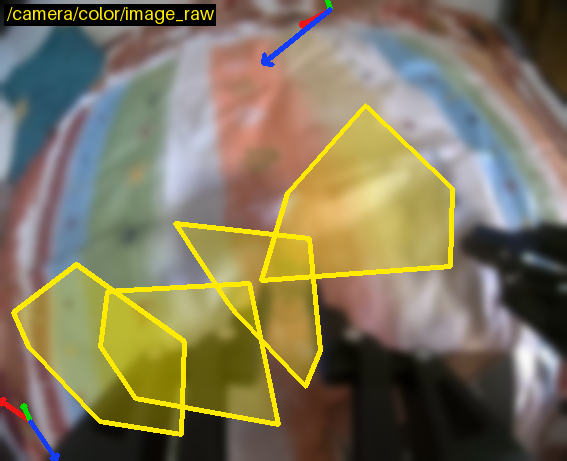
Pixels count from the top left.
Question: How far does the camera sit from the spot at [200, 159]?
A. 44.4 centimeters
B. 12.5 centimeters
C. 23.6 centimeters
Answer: C

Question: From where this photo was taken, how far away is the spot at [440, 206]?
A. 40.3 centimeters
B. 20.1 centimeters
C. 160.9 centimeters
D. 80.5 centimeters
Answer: B

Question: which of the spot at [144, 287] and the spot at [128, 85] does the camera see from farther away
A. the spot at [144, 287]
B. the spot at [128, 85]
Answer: B

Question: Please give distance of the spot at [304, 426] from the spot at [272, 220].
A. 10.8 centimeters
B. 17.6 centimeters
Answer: B

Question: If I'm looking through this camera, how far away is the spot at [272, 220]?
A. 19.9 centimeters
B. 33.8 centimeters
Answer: A

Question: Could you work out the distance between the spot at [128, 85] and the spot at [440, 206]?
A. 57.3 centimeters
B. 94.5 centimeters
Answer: A

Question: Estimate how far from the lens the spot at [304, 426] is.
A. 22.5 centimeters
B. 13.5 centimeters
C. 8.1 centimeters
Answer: B

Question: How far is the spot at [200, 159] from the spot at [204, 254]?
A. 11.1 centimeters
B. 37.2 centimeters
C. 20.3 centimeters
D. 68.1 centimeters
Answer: A

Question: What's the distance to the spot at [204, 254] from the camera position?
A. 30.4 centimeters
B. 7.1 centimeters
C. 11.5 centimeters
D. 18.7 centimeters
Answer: D

